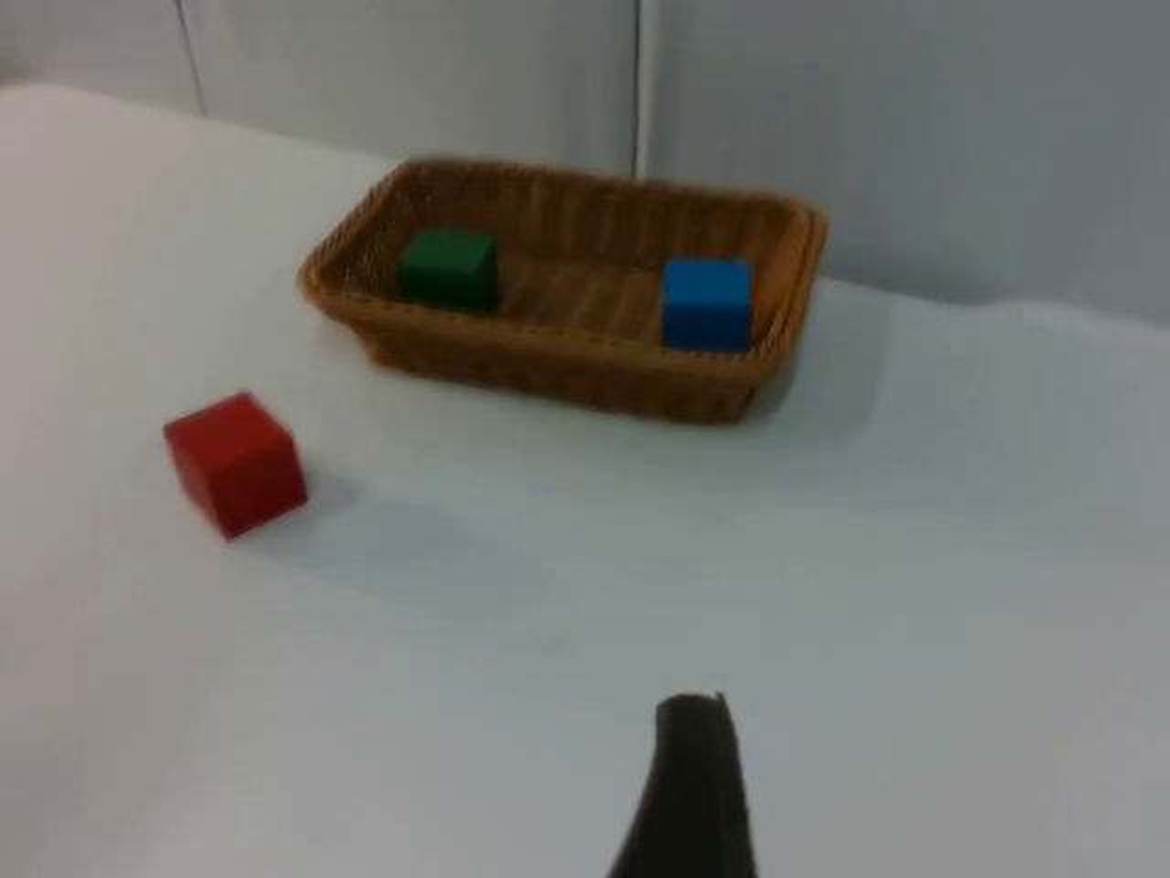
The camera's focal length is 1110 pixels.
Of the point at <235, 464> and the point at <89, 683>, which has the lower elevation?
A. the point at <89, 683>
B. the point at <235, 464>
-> A
